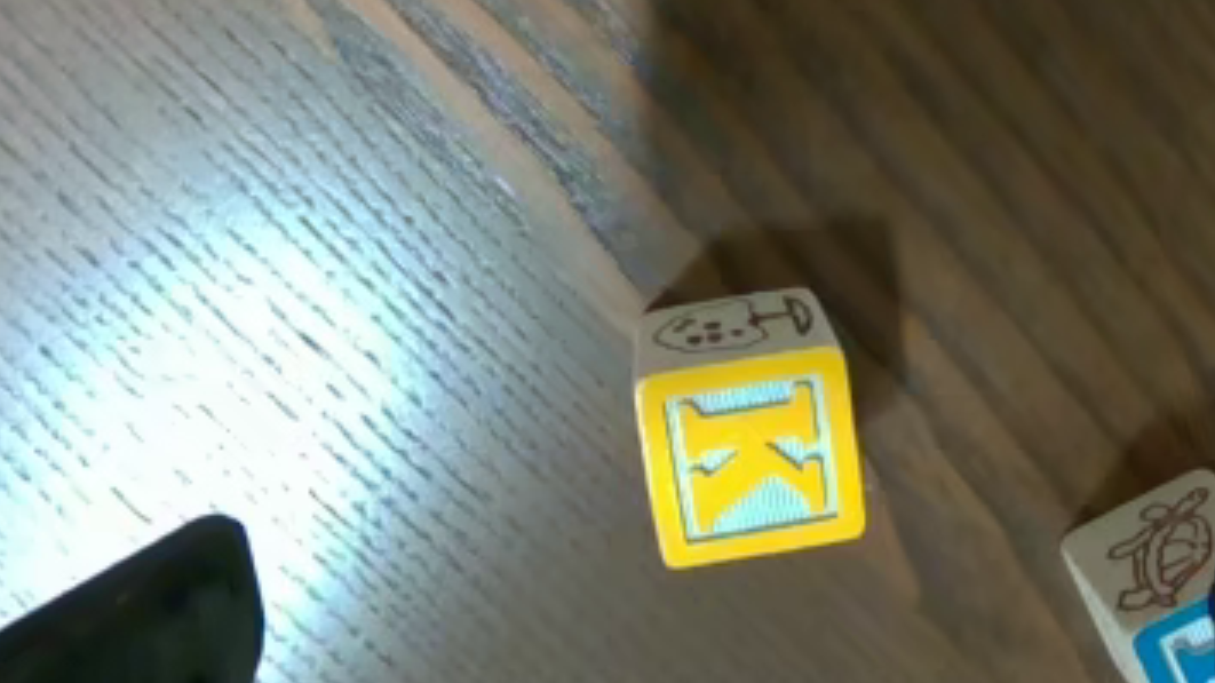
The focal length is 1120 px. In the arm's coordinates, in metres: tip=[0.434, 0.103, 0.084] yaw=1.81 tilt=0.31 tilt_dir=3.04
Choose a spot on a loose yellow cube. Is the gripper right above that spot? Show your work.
Loose yellow cube: pixel (749, 468)
Where the gripper would land: (675, 354)
Gap right in the image ≈ 0.011 m
Gap up in the image ≈ -0.016 m
Image right, in the arm's axes = (cos(yaw), sin(yaw)) = (cos(1.81), sin(1.81)) = (-0.237, 0.972)
Image up, in the arm's axes = (-sin(yaw), cos(yaw)) = (-0.972, -0.237)
Move = gap right · image right + gap up · image up = 0.011 · (-0.237, 0.972) + (-0.016) · (-0.972, -0.237) = (0.013, 0.014) m
Target = tip + move = (0.434, 0.103) + (0.013, 0.014) = (0.447, 0.117) m
Distance to move = √(0.013² + 0.014²) = 0.019 m
Lined up (within 0.02 m)? 0.019 < 0.02, so yes
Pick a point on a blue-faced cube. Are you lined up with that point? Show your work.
Blue-faced cube: pixel (1175, 622)
Where the gripper would land: (675, 354)
Gap right in the image ≈ 0.076 m
Gap up in the image ≈ -0.044 m
Image right, in the arm's axes = (cos(yaw), sin(yaw)) = (cos(1.81), sin(1.81)) = (-0.237, 0.972)
Image up, in the arm's axes = (-sin(yaw), cos(yaw)) = (-0.972, -0.237)
Move = gap right · image right + gap up · image up = 0.076 · (-0.237, 0.972) + (-0.044) · (-0.972, -0.237) = (0.025, 0.084) m
Target = tip + move = (0.434, 0.103) + (0.025, 0.084) = (0.459, 0.187) m
Distance to move = √(0.025² + 0.084²) = 0.088 m
Lined up (within 0.02 m)? 0.088 ≥ 0.02, so no
